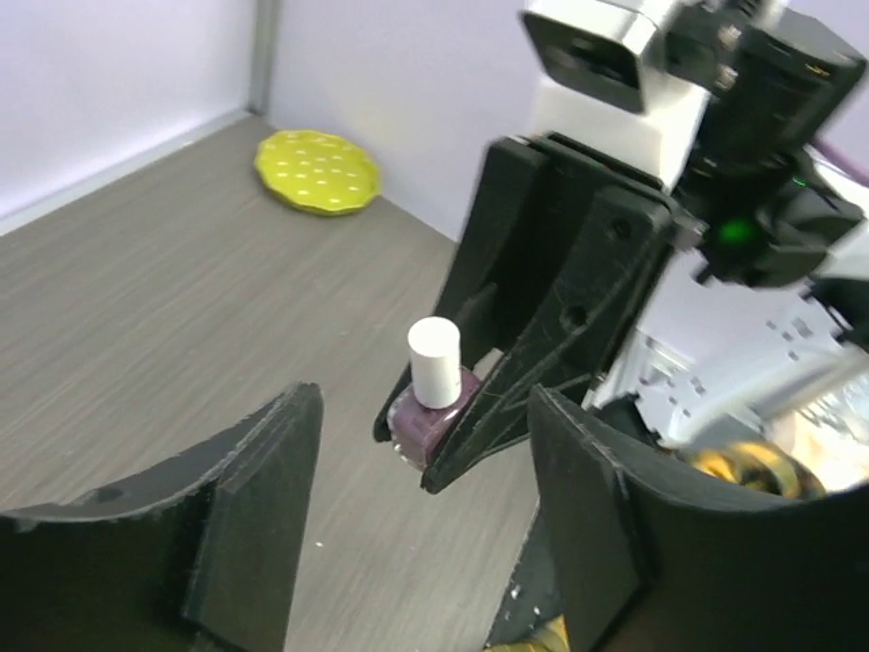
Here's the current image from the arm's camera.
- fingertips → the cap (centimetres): 2.4
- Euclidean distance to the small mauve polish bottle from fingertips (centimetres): 3.9
